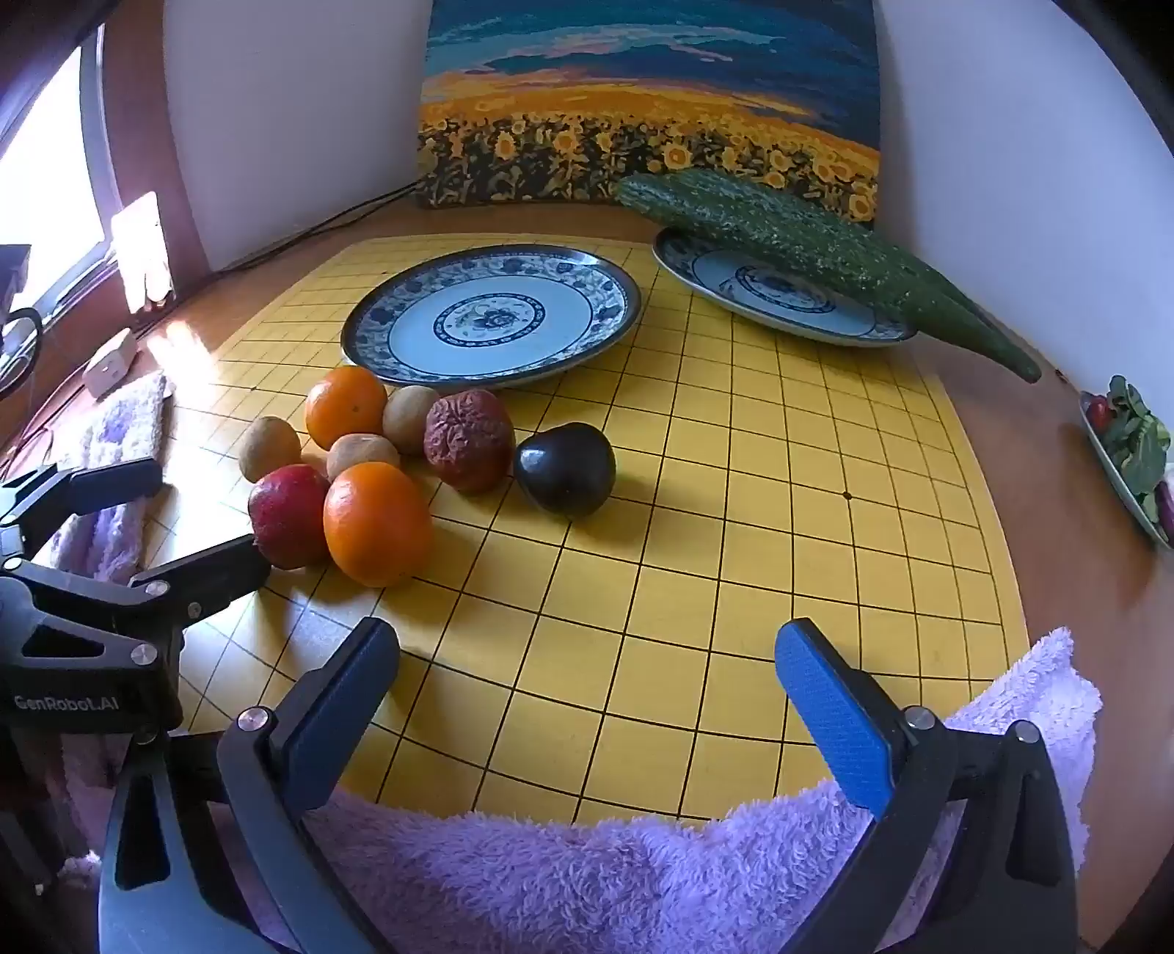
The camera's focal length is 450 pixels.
Measured across, the wrinkled red fruit comes to 1.1 in.
In reality, the dark plum is 1.1 in wide.
Of the two, the purple towel and the wrinkled red fruit, the farther is the wrinkled red fruit.
Between the long green cucumber and the red apple, the greater distance from the camera belongs to the long green cucumber.
